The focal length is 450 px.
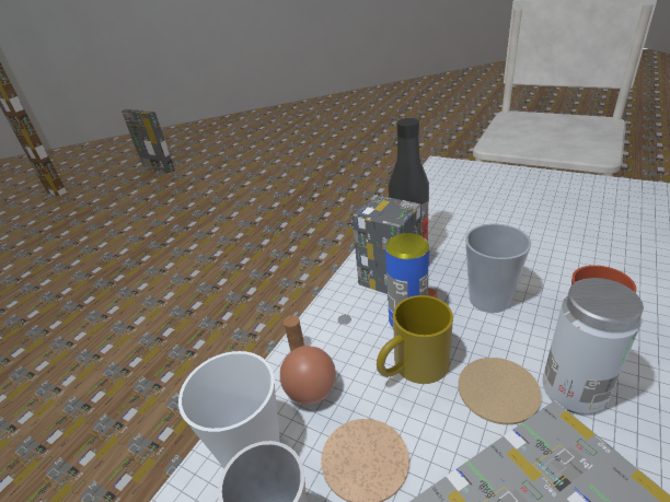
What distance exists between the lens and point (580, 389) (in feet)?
1.508

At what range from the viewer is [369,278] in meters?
0.674

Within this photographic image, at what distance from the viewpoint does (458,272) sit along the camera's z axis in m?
0.696

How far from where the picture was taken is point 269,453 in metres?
0.379

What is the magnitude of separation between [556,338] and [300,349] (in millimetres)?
276

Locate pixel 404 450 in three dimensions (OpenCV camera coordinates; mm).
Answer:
(73, 209, 466)

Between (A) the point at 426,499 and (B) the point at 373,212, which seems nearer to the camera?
(A) the point at 426,499

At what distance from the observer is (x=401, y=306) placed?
53.8 cm

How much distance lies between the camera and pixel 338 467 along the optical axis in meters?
0.458

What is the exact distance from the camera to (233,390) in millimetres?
480

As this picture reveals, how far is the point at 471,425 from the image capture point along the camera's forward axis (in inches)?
19.11

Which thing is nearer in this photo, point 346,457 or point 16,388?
point 346,457

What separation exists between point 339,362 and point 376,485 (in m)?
0.165

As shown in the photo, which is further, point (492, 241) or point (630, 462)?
point (492, 241)

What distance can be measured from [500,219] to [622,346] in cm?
41.5

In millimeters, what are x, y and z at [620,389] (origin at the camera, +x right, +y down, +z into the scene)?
(321, 157, 503)

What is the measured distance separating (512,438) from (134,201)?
247.3cm
